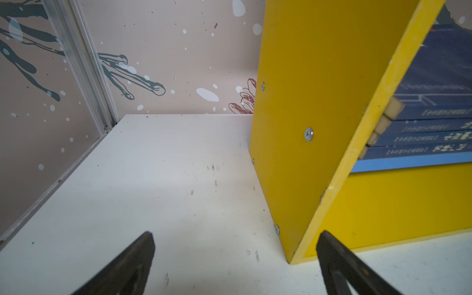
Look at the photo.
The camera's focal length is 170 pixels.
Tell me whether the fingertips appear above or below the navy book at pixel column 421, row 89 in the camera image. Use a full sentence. In the camera image, the fingertips are below the navy book at pixel column 421, row 89.
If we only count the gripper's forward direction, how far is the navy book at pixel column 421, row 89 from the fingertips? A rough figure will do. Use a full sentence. For the fingertips to be even with the navy book at pixel column 421, row 89, the arm must advance 35 mm.
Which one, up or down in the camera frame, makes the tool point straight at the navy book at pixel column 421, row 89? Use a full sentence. In the gripper's camera frame, the direction toward the navy book at pixel column 421, row 89 is up.
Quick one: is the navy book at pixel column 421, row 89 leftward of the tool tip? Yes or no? no
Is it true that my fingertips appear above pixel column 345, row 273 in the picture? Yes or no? Yes.
